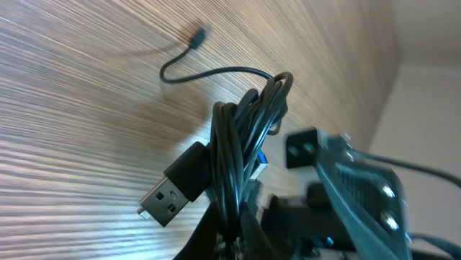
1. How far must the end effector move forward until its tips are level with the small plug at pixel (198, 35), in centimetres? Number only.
18
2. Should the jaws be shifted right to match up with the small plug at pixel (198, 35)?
No
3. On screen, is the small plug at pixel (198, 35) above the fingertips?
Yes
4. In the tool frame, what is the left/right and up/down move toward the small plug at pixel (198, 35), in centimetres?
left: 3, up: 6
